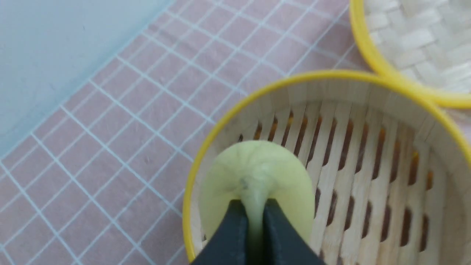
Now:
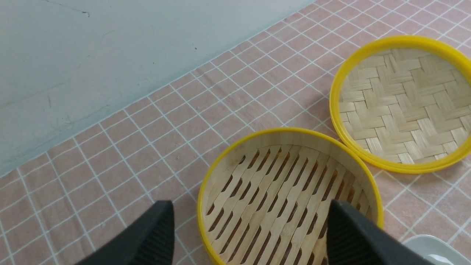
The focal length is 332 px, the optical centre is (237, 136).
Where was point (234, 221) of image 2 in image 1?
hidden
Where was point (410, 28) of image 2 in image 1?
out of view
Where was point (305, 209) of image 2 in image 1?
[350, 198]
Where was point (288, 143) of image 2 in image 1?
[302, 100]
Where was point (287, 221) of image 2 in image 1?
[327, 223]
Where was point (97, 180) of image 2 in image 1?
[41, 217]
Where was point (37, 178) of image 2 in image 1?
out of view
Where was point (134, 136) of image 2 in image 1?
[82, 141]
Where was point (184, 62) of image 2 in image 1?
[128, 20]
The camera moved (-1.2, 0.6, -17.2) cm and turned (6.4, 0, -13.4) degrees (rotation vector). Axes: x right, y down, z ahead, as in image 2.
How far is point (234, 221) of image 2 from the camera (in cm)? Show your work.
In image 1: hidden, so can't triangulate
Estimated depth ≈ 43.8 cm
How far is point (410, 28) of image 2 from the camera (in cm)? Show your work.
In image 1: out of view, so can't triangulate
Estimated depth ≈ 69.3 cm
